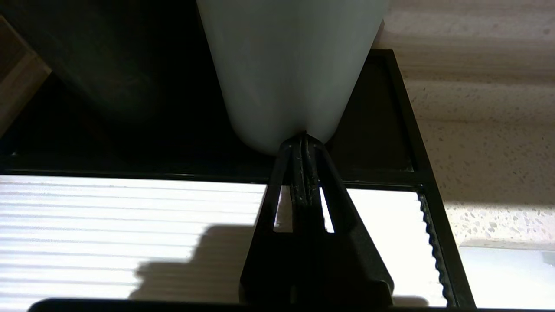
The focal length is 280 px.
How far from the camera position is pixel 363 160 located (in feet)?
0.47

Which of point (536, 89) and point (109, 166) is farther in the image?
point (536, 89)

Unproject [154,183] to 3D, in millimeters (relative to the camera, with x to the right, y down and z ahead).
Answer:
(-55, 10, 127)

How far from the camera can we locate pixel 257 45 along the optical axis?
9.5cm

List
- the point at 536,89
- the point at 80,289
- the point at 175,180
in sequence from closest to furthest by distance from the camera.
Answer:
the point at 80,289 < the point at 175,180 < the point at 536,89

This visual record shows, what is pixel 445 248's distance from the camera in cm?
11.6

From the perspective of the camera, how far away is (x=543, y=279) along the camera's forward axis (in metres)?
0.20

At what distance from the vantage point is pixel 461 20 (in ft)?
0.61

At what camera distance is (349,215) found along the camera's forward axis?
0.09 metres

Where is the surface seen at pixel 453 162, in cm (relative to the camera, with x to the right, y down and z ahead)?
(13.7, 0.1, 21.6)

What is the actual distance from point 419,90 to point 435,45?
3.4 centimetres

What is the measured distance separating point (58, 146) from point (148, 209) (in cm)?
6.4

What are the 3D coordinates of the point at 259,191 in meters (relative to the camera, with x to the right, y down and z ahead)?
(-0.008, 0.014, 0.126)

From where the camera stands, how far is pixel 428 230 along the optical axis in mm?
121

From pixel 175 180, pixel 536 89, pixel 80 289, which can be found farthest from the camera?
pixel 536 89

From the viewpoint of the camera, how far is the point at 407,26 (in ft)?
0.63

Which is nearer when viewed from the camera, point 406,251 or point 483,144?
point 406,251

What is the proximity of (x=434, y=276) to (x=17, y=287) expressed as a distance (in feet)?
0.51

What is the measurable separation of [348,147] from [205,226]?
3.16 inches

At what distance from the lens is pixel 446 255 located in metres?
0.11

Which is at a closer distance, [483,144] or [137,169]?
[137,169]

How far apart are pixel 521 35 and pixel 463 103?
0.06 meters

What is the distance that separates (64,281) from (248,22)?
0.11 m
